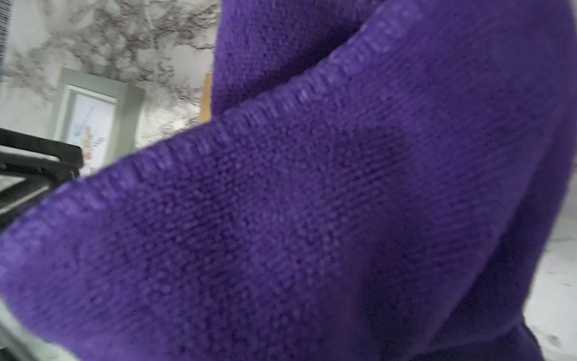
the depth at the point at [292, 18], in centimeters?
6.7 centimeters
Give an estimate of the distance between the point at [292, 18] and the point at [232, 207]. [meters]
0.040 meters
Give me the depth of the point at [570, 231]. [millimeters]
167 millimeters
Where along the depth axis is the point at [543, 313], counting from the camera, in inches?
6.7 inches
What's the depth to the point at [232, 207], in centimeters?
5.6 centimeters
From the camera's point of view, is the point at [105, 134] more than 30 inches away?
no
